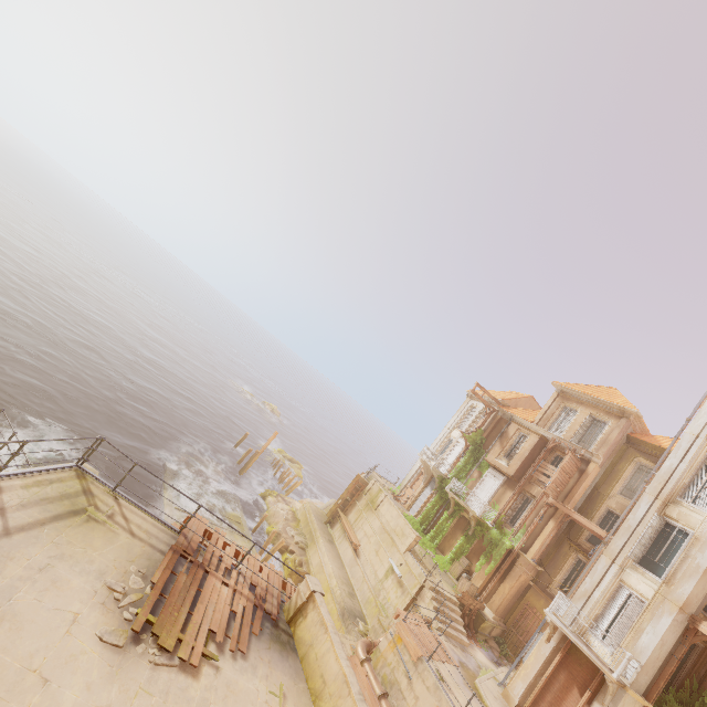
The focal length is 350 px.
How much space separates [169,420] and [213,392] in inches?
851

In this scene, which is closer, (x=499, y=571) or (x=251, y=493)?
(x=499, y=571)

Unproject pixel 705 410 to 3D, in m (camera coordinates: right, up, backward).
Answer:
(18.41, -2.98, -18.50)

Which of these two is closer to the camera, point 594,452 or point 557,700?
point 557,700

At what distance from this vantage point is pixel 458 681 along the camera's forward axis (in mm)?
15750

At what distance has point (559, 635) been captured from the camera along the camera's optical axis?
1692 centimetres

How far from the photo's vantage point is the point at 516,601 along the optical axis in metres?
23.5

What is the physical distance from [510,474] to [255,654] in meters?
23.4

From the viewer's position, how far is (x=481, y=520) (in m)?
25.7

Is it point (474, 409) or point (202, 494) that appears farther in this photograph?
point (474, 409)

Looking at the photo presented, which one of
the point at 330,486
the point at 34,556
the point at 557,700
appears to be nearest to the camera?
the point at 34,556

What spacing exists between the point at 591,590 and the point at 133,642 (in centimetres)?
1992

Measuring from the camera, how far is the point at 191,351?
73.7 meters

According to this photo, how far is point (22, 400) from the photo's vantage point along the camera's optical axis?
929 inches

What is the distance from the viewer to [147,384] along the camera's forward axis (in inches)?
1622

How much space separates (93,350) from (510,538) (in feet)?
144

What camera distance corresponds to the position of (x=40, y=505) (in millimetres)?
7973

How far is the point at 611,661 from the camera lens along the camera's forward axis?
1550 cm

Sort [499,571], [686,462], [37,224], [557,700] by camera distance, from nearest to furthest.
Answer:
[557,700], [686,462], [499,571], [37,224]

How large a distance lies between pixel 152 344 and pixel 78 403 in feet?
107

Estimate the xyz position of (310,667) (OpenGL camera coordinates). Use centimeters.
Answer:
(-109, -804, -904)

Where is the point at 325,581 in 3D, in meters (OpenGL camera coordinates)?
(-1.91, -15.43, -23.91)

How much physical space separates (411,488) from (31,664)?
32.5m
